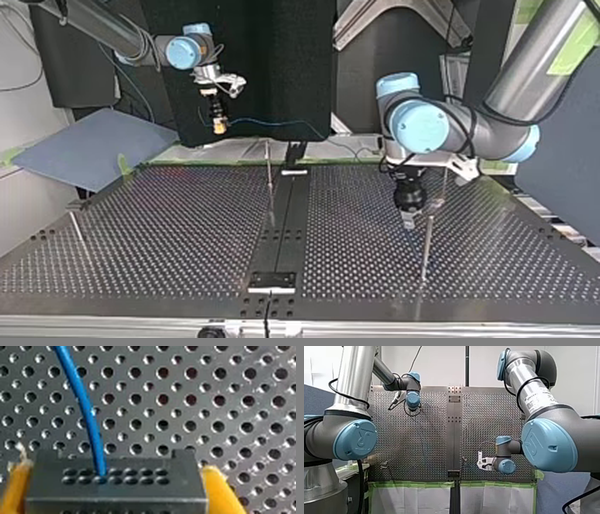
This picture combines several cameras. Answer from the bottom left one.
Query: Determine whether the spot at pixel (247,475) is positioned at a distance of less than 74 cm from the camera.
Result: Yep.
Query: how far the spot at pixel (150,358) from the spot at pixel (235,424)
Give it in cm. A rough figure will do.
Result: 8
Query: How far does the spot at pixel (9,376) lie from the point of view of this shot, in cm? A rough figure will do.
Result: 37
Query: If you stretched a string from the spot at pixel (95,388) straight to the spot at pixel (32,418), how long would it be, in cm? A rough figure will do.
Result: 6
